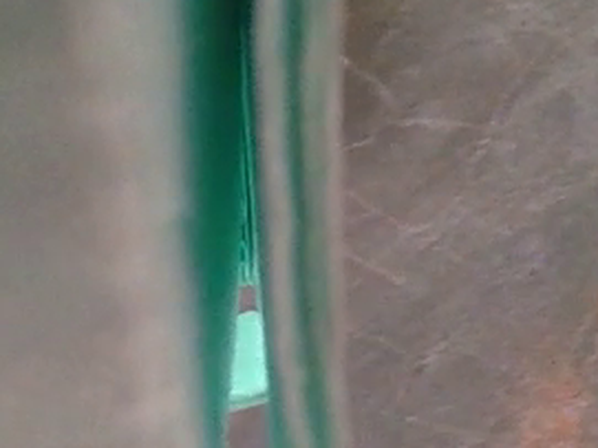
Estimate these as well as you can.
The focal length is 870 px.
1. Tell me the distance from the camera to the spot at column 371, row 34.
12 cm
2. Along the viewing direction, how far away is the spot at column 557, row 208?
13 cm
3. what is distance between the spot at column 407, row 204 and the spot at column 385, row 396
3 cm
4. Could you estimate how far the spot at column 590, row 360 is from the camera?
13 cm
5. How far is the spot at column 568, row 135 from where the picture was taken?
13 cm
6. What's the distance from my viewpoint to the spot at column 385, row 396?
13 cm
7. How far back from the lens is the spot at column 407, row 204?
13 cm
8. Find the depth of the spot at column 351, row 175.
13 cm
